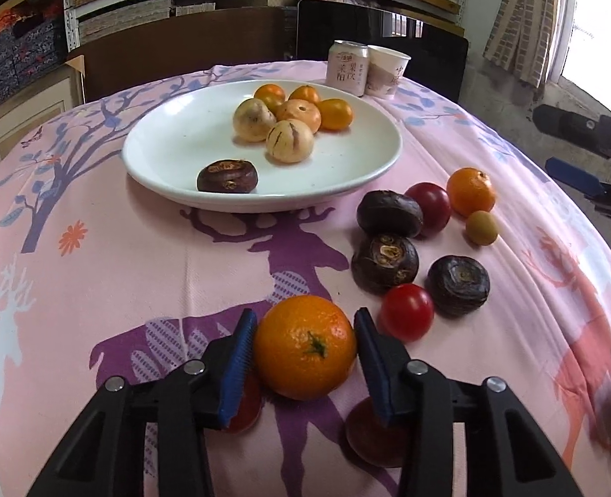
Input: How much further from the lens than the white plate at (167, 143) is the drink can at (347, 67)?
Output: around 0.110 metres
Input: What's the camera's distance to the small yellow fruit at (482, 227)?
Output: around 0.181 metres
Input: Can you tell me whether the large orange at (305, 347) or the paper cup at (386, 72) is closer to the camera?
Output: the large orange
